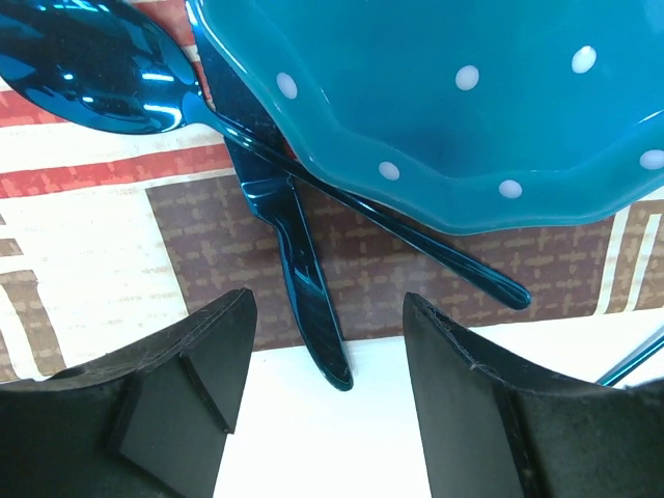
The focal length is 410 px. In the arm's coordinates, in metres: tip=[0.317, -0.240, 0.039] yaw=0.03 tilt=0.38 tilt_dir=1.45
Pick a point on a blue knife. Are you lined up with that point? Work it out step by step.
Blue knife: at (306, 280)
Going straight down, the gripper lands at: (323, 265)
Offset right in the picture ~ -0.007 m
Offset up in the picture ~ -0.007 m
Picture right, in the arm's axes = (cos(yaw), sin(yaw)) = (cos(0.03), sin(0.03)) = (1.000, 0.030)
Picture up, in the arm's axes = (-sin(yaw), cos(yaw)) = (-0.030, 1.000)
Move = offset right * picture right + offset up * picture up = -0.007 * (1.000, 0.030) + (-0.007) * (-0.030, 1.000) = (-0.007, -0.007) m
New position = tip + move = (0.317, -0.240) + (-0.007, -0.007) = (0.310, -0.247) m
Distance to move = sqrt((-0.007)**2 + (-0.007)**2) = 0.010 m
Lined up (within 0.02 m)? 0.010 < 0.02, so yes
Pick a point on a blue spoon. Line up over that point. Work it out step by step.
Blue spoon: at (93, 73)
Going straight down, the gripper lands at: (323, 265)
Offset right in the picture ~ -0.068 m
Offset up in the picture ~ 0.075 m
Picture right, in the arm's axes = (cos(yaw), sin(yaw)) = (cos(0.03), sin(0.03)) = (1.000, 0.030)
Picture up, in the arm's axes = (-sin(yaw), cos(yaw)) = (-0.030, 1.000)
Move = offset right * picture right + offset up * picture up = -0.068 * (1.000, 0.030) + 0.075 * (-0.030, 1.000) = (-0.070, 0.073) m
New position = tip + move = (0.317, -0.240) + (-0.070, 0.073) = (0.247, -0.167) m
Distance to move = sqrt((-0.070)**2 + 0.073**2) = 0.101 m
Already lined up (within 0.02 m)? 0.101 >= 0.02, so no
